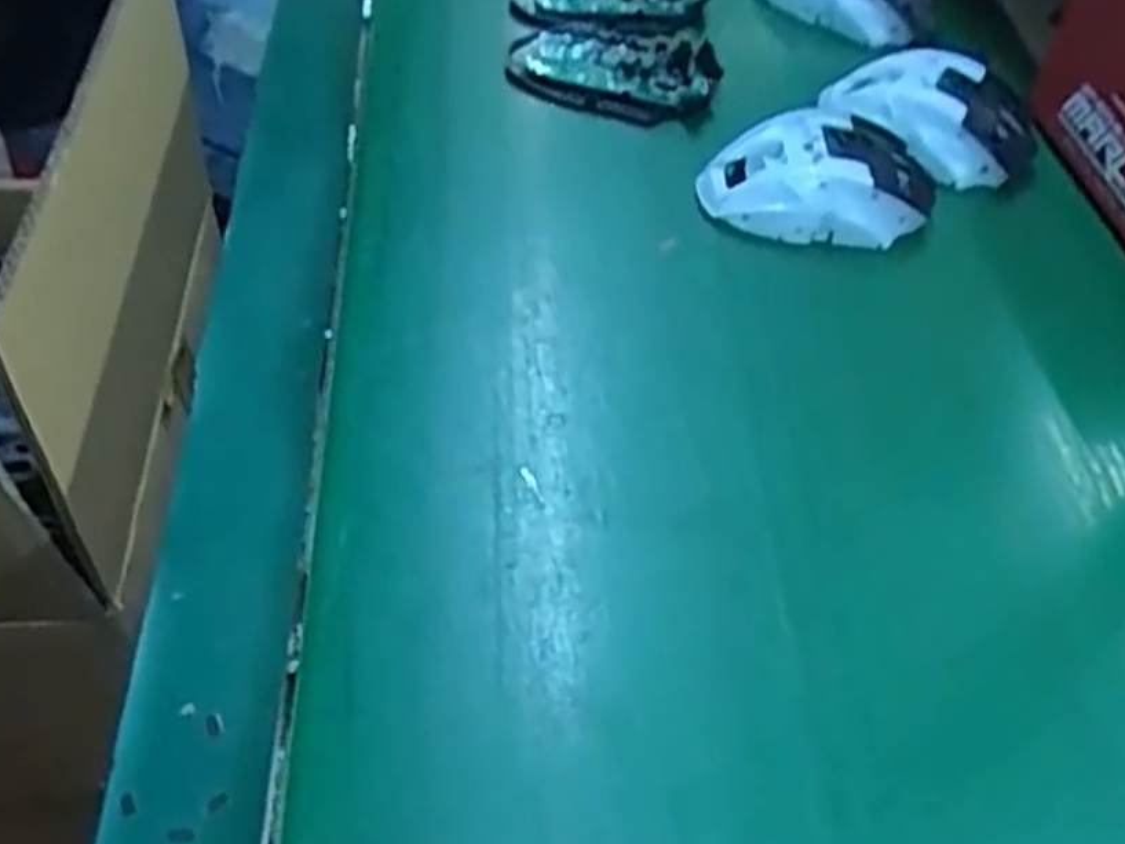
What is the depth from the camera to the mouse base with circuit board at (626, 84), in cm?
58.5
